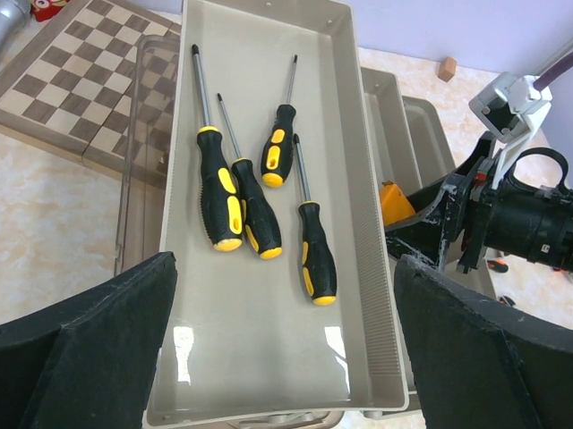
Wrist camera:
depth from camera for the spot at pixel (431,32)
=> 782 mm
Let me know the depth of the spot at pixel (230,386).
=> 259 mm
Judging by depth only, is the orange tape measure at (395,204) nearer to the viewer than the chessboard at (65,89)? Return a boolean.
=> true
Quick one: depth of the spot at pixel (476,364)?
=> 85 mm
